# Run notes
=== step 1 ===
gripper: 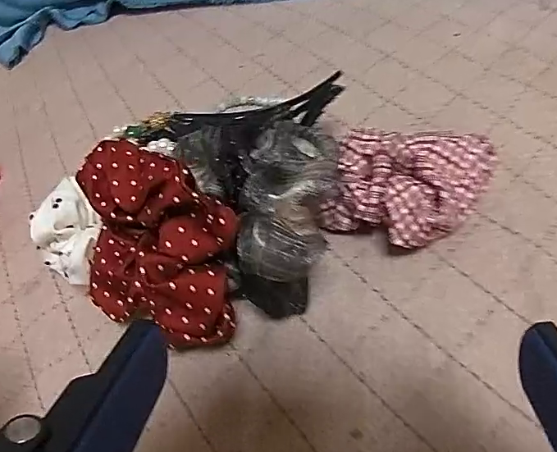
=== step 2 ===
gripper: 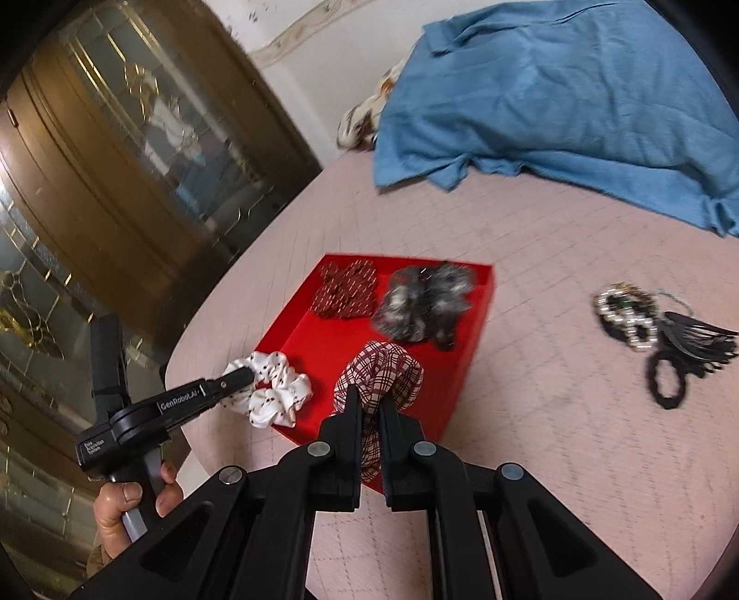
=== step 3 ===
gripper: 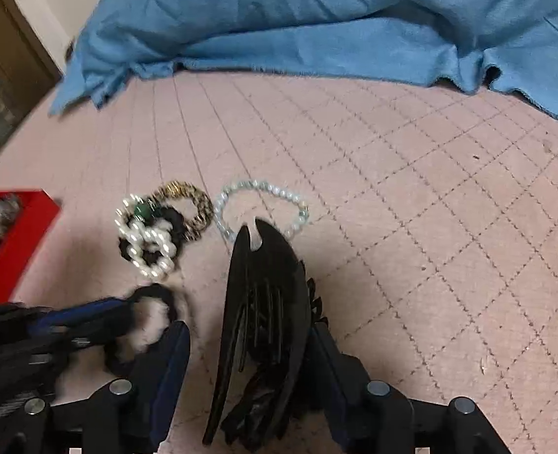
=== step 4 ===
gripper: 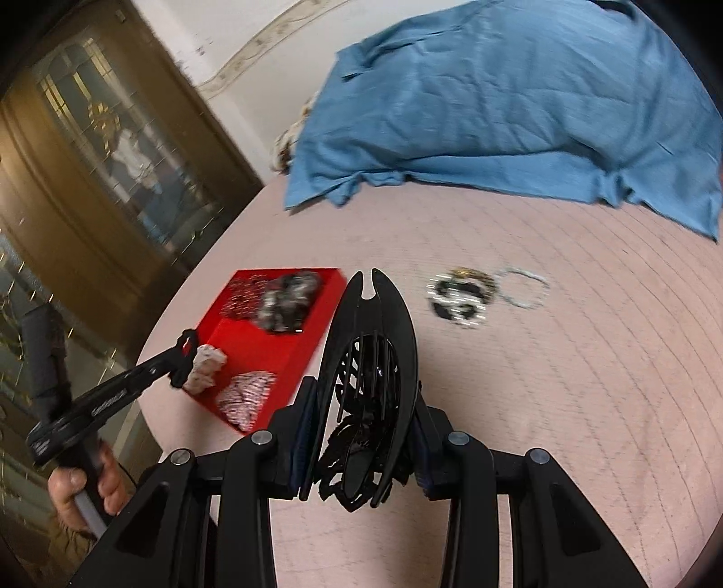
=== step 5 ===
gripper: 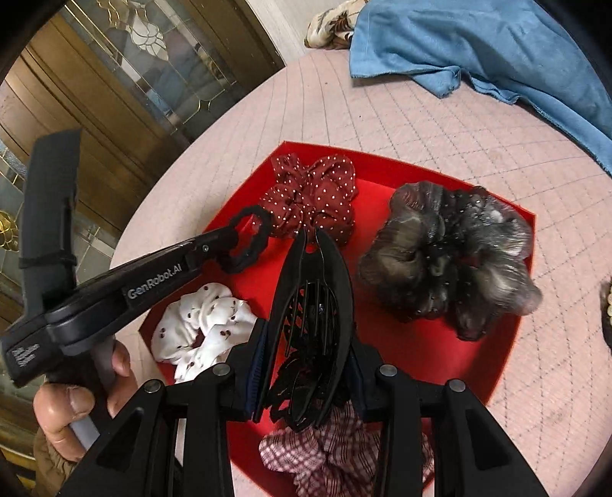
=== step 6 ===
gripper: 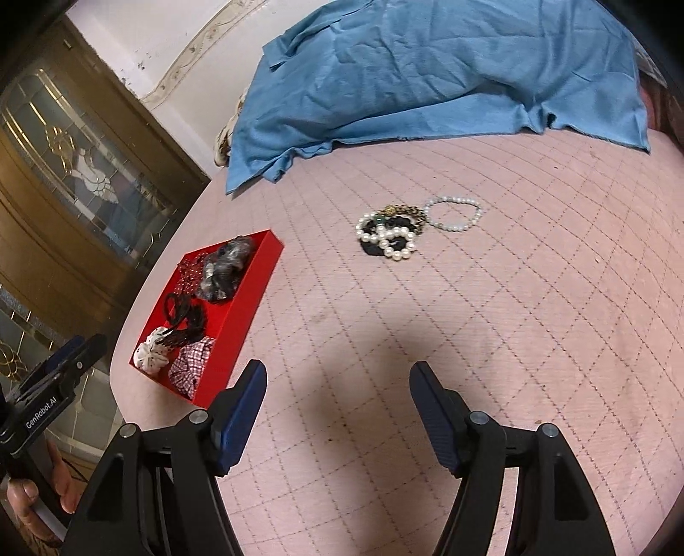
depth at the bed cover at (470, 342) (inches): 7.0
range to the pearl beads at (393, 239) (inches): 10.1
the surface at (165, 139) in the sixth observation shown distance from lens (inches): 34.3
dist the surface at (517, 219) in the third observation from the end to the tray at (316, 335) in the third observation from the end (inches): 12.2
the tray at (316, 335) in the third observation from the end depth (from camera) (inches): 13.0
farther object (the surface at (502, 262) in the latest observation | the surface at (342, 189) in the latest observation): surface at (342, 189) in the latest observation
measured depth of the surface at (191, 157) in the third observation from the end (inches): 34.8
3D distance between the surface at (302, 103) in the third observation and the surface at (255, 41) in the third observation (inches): 6.0
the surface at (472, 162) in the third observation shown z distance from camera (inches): 7.2
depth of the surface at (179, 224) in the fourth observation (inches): 36.8
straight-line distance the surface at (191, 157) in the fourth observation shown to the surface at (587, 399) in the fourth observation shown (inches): 53.5
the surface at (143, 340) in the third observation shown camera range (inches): 6.2
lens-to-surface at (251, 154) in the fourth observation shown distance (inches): 42.2
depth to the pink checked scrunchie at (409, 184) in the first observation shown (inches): 8.6
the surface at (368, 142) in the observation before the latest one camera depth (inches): 8.9
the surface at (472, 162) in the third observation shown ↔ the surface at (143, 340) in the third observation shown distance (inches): 9.8
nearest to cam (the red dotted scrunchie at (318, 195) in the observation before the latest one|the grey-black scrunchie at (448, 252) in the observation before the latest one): grey-black scrunchie
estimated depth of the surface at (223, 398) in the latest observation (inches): 3.2
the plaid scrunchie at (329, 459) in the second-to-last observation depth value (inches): 3.5
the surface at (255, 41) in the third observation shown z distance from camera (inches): 13.2
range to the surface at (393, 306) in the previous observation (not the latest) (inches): 4.9
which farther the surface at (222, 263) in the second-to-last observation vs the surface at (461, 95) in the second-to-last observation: surface at (461, 95) in the second-to-last observation
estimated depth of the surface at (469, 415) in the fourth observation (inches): 8.5
